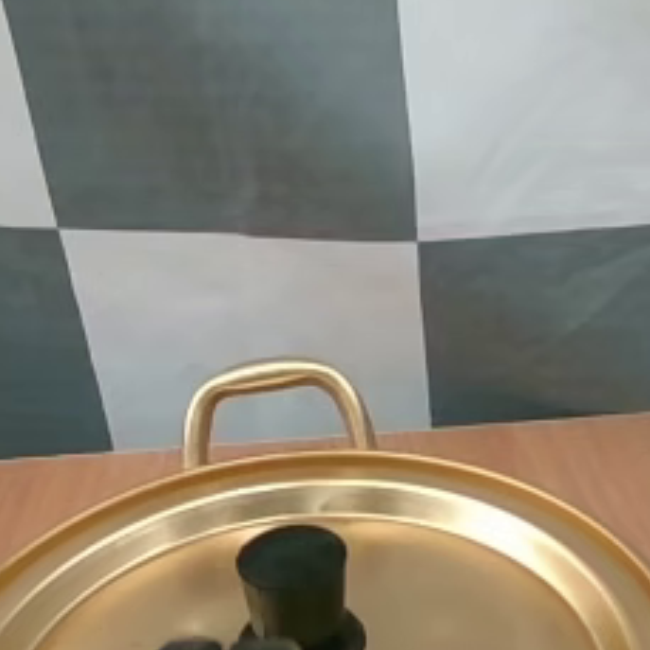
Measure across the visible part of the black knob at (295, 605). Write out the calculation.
Real size ≈ 2.0 cm
Edge pixels: (251, 615), (343, 596)
Size in the image = √((343 - 251)² + (615 - 596)²) = 94 px
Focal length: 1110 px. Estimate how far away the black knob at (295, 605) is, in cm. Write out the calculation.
Distance from the camera = focal length × real size / size in the image = 1110 × 2.0 / 94 = 23.6 cm
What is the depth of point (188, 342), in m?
0.492
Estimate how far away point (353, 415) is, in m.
0.327
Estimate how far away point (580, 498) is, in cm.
41.2
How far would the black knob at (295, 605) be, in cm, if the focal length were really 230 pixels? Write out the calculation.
Distance from the camera = focal length × real size / size in the image = 230 × 2.0 / 94 = 4.9 cm
